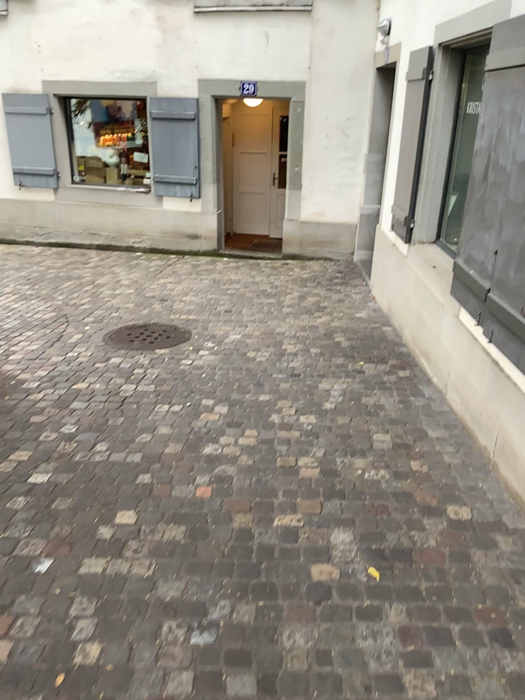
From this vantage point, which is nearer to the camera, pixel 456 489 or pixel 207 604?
pixel 207 604

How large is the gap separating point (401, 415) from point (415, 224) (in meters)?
1.96

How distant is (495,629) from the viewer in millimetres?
1897

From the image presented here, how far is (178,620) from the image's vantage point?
1.95 metres

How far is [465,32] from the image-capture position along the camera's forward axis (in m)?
3.49

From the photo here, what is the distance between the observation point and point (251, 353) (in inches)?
174

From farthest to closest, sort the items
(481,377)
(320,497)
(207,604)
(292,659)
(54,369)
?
(54,369)
(481,377)
(320,497)
(207,604)
(292,659)

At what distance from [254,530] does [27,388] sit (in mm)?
2160

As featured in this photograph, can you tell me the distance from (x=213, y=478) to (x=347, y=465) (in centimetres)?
67

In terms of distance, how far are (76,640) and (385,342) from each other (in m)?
3.38

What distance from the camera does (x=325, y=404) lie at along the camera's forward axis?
11.7 feet

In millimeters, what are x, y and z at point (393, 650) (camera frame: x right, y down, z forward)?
(413, 964, 1817)

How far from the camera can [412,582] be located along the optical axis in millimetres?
2092

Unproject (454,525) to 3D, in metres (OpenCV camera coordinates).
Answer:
(0.80, 0.76, 2.41)

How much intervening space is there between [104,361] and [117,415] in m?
0.95

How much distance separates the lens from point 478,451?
3.02 m

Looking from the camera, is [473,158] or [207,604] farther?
[473,158]

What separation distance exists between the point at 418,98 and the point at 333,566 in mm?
3884

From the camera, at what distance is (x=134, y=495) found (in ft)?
8.72

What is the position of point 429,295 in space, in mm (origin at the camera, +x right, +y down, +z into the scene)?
(1158, -324, 4012)

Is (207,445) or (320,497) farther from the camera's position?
(207,445)

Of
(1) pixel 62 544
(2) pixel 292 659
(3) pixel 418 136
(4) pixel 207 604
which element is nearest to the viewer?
(2) pixel 292 659

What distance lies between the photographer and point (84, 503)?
2.60 meters
